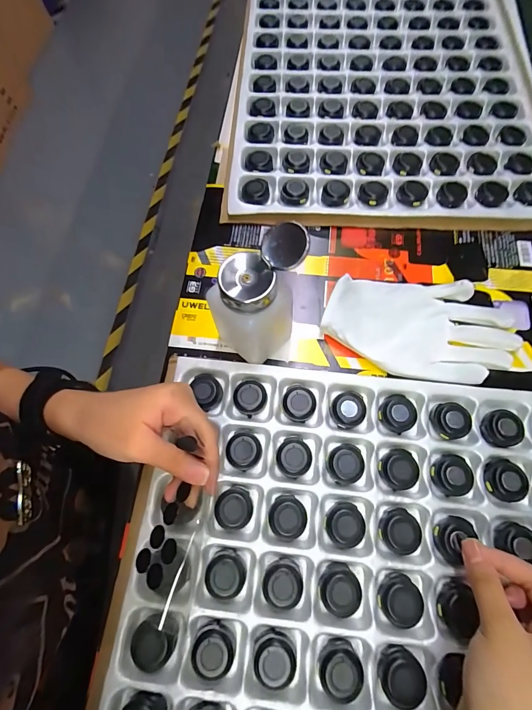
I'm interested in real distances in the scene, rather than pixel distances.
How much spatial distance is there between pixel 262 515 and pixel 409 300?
0.755 feet

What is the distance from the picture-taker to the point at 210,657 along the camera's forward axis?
0.225m

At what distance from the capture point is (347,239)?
1.153 feet

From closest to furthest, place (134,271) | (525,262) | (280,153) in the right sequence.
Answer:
(525,262), (280,153), (134,271)

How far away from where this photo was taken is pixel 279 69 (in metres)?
0.435

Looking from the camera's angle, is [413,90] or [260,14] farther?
[260,14]

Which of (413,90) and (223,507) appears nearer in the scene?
(223,507)

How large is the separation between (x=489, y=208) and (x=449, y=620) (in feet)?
1.223

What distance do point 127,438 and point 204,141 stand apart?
1500 millimetres

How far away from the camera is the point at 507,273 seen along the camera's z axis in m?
0.331

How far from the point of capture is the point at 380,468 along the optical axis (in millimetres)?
268

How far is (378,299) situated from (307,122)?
9.82 inches

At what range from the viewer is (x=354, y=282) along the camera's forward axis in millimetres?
308

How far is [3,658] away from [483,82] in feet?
2.222

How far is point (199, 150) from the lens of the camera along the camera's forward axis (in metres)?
1.371

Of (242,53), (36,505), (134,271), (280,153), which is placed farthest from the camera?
(134,271)

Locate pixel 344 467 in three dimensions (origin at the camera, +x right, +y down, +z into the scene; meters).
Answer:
(0.062, 0.088, 0.263)

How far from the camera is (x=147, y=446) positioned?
22.4 cm

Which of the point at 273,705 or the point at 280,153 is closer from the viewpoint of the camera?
the point at 273,705

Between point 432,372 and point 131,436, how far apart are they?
0.252m

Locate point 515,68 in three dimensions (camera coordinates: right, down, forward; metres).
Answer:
(0.320, -0.365, 0.413)

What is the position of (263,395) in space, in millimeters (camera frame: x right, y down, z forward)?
(-1, 35, 291)

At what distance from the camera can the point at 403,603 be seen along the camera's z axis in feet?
0.755
